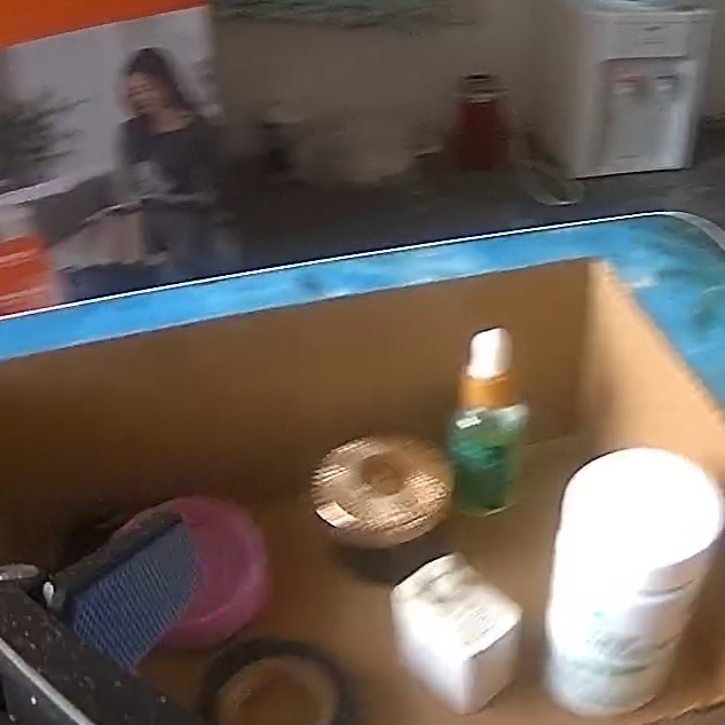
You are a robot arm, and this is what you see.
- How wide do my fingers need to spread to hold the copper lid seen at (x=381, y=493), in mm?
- 64 mm
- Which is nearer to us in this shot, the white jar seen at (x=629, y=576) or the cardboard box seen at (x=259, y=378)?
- The white jar
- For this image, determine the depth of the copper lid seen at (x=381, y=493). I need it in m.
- 0.373 m
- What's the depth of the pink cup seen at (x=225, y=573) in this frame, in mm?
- 362 mm
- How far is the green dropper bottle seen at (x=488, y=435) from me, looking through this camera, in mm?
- 391 mm
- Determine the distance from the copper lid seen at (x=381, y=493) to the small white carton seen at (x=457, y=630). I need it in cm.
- 8.2 cm
